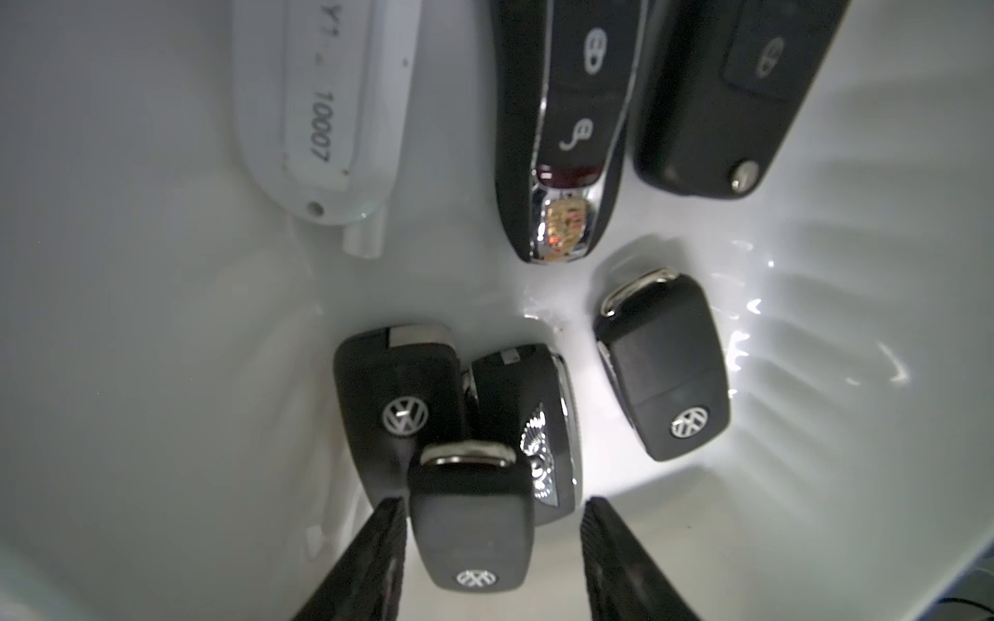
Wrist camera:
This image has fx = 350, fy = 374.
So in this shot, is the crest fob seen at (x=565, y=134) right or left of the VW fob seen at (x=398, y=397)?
right

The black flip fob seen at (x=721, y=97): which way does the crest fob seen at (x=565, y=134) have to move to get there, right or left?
right

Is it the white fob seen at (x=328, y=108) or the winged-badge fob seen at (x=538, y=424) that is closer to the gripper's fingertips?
winged-badge fob

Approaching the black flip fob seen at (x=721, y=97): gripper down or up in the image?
up

